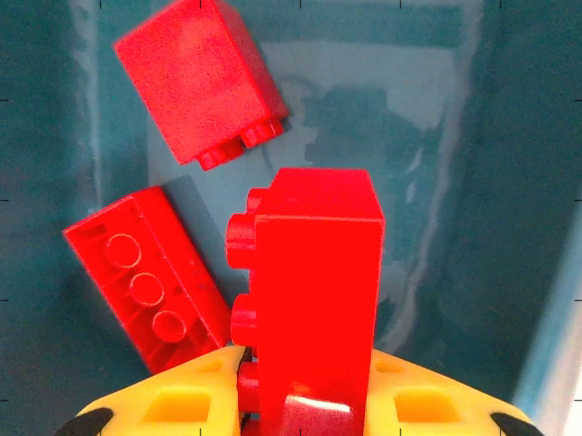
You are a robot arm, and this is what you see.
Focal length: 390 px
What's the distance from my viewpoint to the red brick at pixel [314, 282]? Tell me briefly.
5.7 cm from the camera.
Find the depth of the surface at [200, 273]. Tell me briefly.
Its depth is about 14.6 cm.
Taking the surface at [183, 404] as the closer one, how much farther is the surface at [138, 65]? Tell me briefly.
4.1 cm farther.
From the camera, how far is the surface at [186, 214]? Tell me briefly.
The camera is 15.3 cm from the surface at [186, 214].
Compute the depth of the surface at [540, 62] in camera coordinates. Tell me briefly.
Roughly 9.5 cm from the viewpoint.
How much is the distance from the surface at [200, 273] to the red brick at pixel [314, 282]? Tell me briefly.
My estimate is 9.8 cm.
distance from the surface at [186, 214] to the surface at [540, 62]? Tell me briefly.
About 12.3 cm, straight-line.
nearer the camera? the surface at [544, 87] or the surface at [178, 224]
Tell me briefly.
That would be the surface at [544, 87].
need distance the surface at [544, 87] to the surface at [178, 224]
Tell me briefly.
12.1 cm
